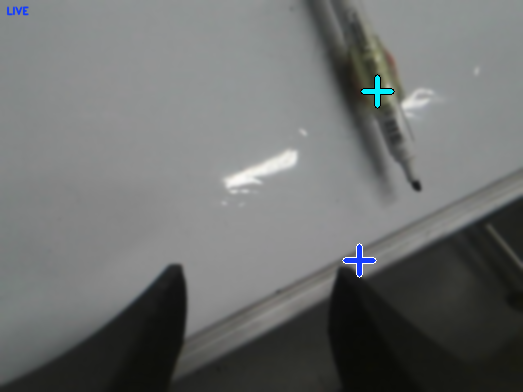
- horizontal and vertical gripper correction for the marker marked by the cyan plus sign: right by 64 millimetres; up by 40 millimetres
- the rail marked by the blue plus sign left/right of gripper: right
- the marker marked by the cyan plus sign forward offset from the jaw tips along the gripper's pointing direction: 122 millimetres
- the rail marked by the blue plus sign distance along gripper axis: 120 millimetres
